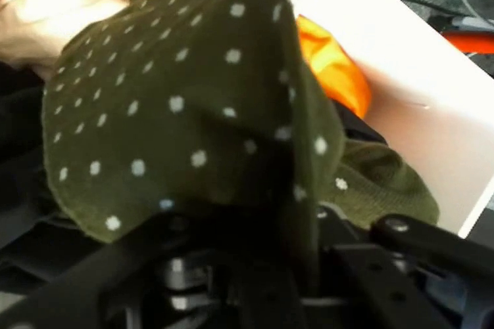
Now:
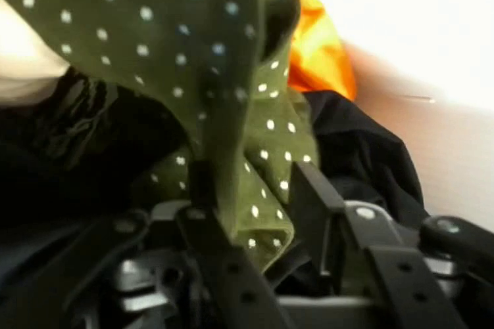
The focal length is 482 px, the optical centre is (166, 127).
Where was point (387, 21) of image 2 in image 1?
[376, 47]
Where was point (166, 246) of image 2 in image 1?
on the gripper
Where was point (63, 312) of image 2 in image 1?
on the gripper
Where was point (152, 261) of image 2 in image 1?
on the gripper
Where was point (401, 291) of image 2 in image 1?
on the gripper
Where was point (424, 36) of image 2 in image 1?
[404, 59]
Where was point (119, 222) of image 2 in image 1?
on the gripper
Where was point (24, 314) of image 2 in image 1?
on the gripper
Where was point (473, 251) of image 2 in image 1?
on the gripper
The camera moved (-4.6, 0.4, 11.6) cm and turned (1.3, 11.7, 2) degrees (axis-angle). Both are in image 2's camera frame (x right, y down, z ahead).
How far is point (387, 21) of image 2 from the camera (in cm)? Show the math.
In image 1: (376, 47)
Lens distortion: small
With the camera's turn undone = (376, 47) rotated by (-1.3, -11.7, -2) degrees = (264, 58)
Shift in x = 264 − 387 = -123 px
Pixels from centre = 264 − 166 = 98 px
Depth = (focal length × move right − pixels from centre × move ahead) ÷ shift = (482 × (-4.6) − 98 × 11.6) ÷ (-123) = (-2217.2 − 1136.8) ÷ (-123) = -3354 ÷ (-123) = 27.3 cm
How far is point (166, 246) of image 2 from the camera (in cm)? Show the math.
In image 1: it moves with the camera, so can't triangulate
Depth by eye ≈ 12.1 cm
